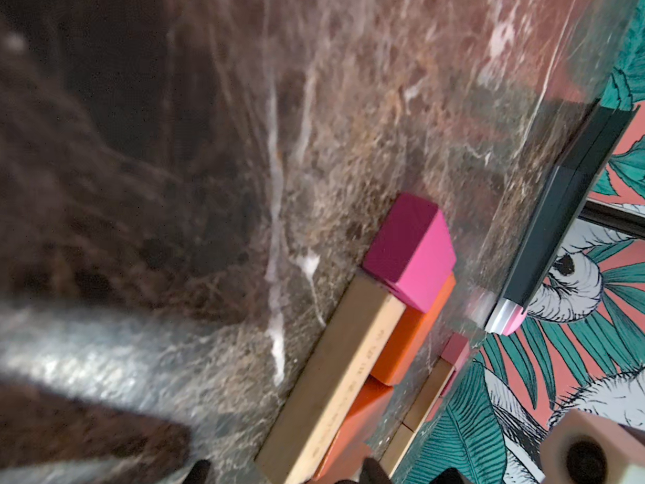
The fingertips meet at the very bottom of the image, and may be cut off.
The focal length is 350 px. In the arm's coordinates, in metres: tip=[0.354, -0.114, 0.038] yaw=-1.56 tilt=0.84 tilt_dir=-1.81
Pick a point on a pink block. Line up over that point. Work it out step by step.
Pink block: at (409, 256)
Spot straight below the gripper: (231, 425)
Error right in the picture ≈ 0.065 m
Error up in the picture ≈ 0.032 m
Picture right, in the arm's axes = (cos(yaw), sin(yaw)) = (cos(-1.56), sin(-1.56)) = (0.011, -1.000)
Picture up, in the arm's axes = (-sin(yaw), cos(yaw)) = (1.000, 0.011)
Move = error right × picture right + error up × picture up = 0.065 × (0.011, -1.000) + 0.032 × (1.000, 0.011) = (0.033, -0.065) m
Goal = tip + move = (0.354, -0.114) + (0.033, -0.065) = (0.387, -0.179) m
Distance to move = √(0.033² + (-0.065)²) = 0.073 m
Lined up before moving (within 0.02 m)? 0.073 ≥ 0.02, so no
